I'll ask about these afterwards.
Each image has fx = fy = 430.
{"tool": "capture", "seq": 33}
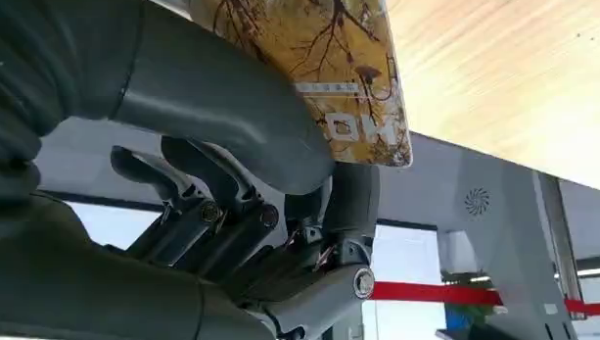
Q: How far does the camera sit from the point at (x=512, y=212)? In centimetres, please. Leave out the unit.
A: 128
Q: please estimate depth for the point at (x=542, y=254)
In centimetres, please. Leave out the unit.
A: 126
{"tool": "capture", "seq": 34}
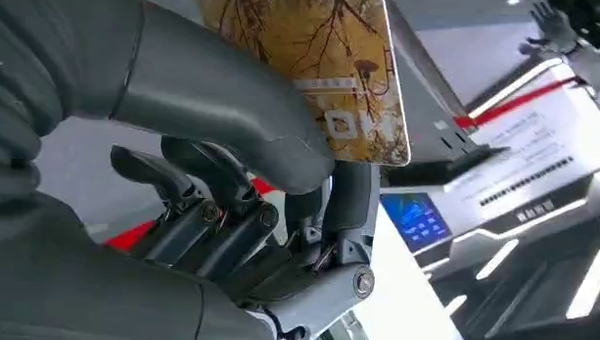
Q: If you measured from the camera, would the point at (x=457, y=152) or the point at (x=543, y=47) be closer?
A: point at (x=457, y=152)
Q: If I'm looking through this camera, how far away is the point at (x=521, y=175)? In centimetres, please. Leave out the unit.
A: 788
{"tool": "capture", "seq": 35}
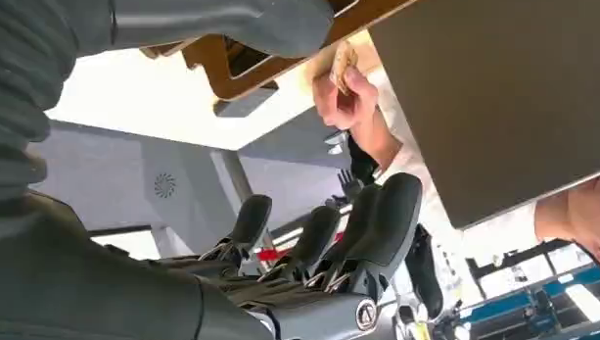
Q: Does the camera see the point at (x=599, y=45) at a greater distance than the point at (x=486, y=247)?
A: No
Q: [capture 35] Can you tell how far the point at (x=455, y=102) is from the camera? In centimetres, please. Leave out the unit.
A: 31
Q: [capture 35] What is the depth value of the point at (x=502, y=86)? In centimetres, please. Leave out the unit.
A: 29
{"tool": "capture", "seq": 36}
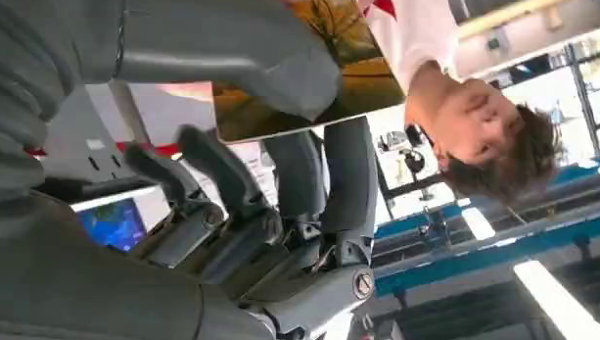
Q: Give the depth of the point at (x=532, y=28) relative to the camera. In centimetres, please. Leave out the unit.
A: 265
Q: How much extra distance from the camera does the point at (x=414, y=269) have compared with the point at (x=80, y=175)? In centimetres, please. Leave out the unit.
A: 317
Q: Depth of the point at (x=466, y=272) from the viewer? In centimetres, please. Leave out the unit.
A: 439
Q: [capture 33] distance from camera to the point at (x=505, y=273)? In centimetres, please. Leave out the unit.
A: 124
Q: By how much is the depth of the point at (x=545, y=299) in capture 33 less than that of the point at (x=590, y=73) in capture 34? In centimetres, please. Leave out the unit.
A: 37
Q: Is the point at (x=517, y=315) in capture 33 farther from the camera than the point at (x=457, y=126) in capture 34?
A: No
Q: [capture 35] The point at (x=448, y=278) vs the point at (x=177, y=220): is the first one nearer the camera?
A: No
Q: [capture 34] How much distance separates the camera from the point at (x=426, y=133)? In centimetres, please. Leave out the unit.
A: 134
